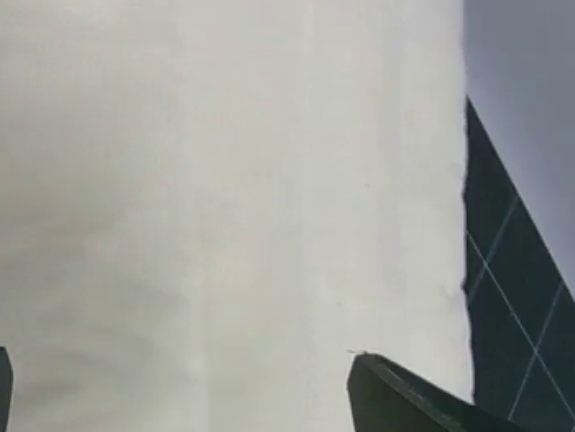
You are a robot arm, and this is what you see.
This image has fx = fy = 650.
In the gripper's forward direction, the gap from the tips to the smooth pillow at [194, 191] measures 102 millimeters.
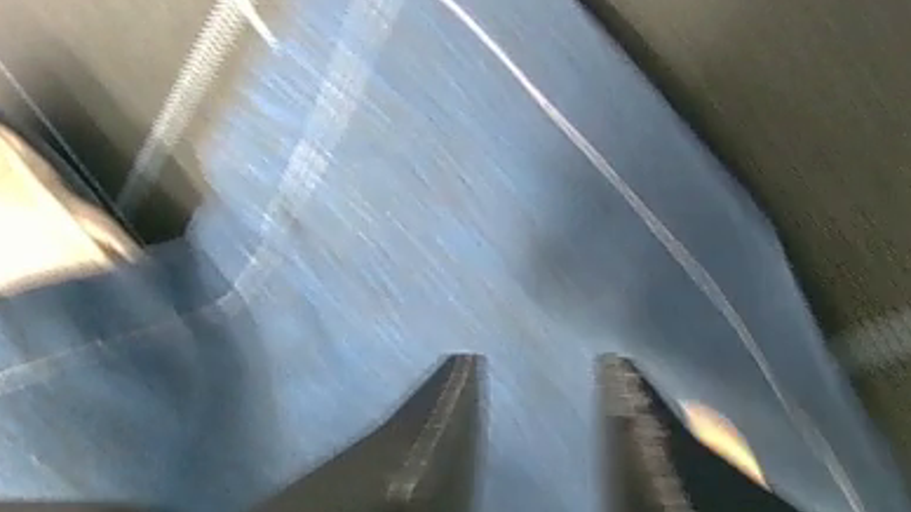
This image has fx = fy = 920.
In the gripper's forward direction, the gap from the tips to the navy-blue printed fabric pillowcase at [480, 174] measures 32 millimeters.
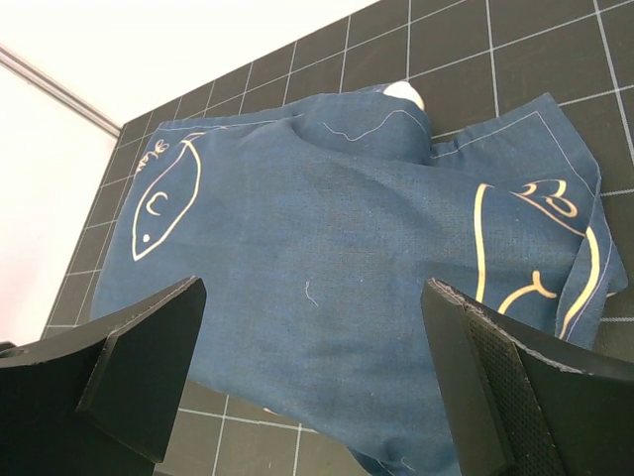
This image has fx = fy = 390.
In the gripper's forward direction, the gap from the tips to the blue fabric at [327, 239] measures 143 millimeters.
